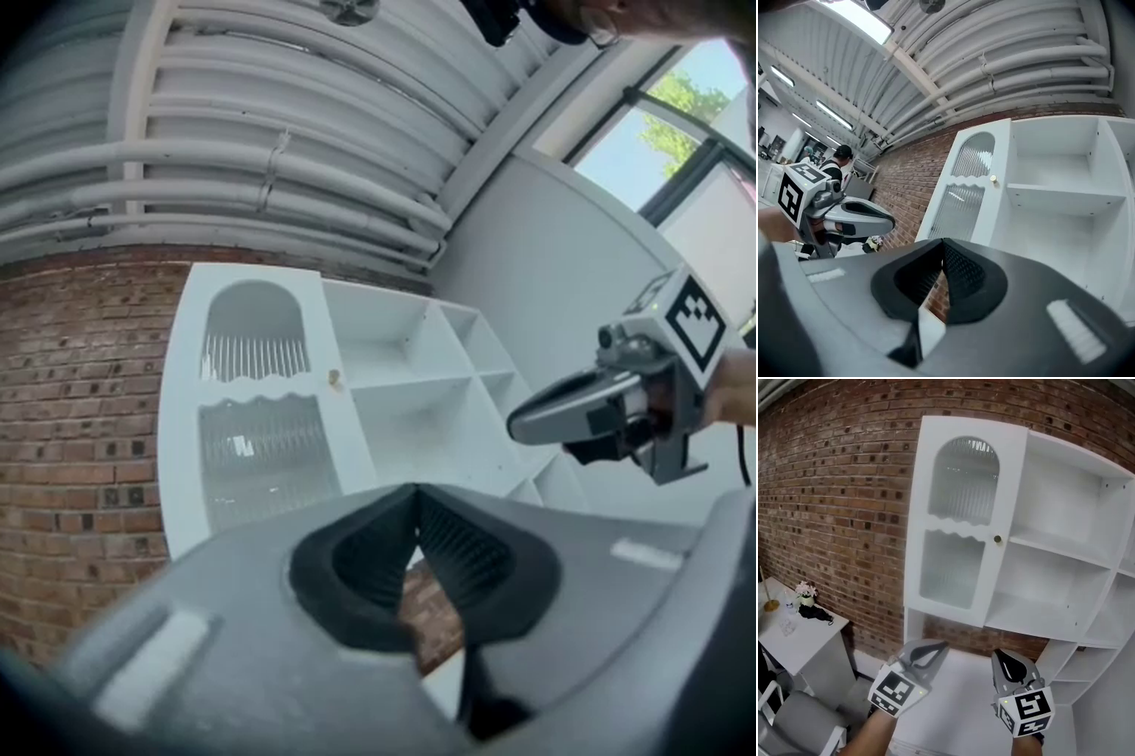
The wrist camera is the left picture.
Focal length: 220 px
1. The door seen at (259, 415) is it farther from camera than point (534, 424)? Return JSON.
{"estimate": true}
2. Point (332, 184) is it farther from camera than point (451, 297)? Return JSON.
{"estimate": false}
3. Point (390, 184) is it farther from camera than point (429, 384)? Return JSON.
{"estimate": true}
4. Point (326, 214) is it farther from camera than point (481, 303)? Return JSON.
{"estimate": false}
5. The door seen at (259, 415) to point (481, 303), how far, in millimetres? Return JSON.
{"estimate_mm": 1265}
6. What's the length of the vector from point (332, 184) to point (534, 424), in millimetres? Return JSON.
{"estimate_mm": 1117}
